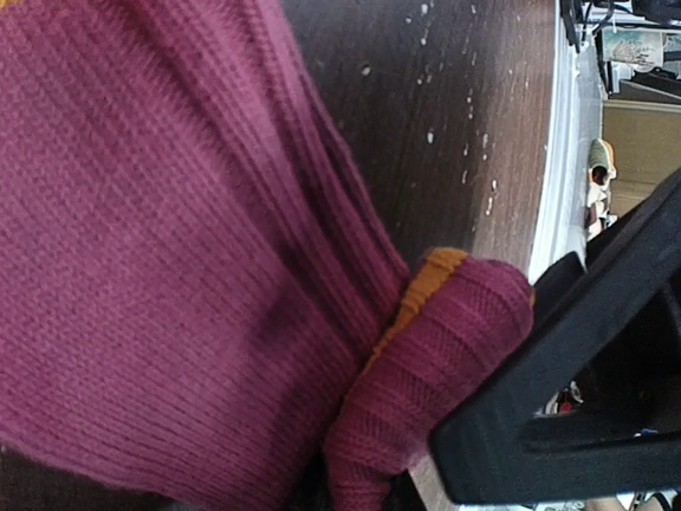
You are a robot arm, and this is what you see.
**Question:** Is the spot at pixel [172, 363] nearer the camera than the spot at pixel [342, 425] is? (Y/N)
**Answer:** Y

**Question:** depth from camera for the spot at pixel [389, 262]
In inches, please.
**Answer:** 3.5 in, roughly.

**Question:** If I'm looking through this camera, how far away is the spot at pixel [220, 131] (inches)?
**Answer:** Estimated at 2.3 in.

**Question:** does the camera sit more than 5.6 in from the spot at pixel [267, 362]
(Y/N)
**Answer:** N

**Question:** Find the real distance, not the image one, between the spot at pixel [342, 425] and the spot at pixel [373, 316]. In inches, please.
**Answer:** The distance is about 1.0 in.

